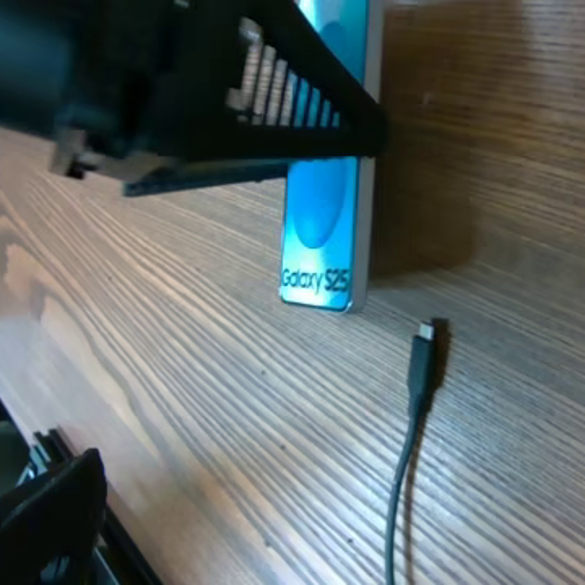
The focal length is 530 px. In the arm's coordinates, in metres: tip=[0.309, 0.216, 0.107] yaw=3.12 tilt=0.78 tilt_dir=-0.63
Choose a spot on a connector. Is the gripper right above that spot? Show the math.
Connector: at (424, 351)
Where the gripper would land: (572, 387)
Offset right in the image ≈ -0.058 m
Offset up in the image ≈ 0.009 m
Image right, in the arm's axes = (cos(yaw), sin(yaw)) = (cos(3.12), sin(3.12)) = (-1.000, 0.022)
Image up, in the arm's axes = (-sin(yaw), cos(yaw)) = (-0.022, -1.000)
Move = offset right × image right + offset up × image up = -0.058 × (-1.000, 0.022) + 0.009 × (-0.022, -1.000) = (0.058, -0.010) m
Goal = tip + move = (0.309, 0.216) + (0.058, -0.010) = (0.367, 0.206) m
Length of the move = √(0.058² + (-0.010)²) = 0.059 m
Lined up (within 0.02 m)? 0.059 ≥ 0.02, so no
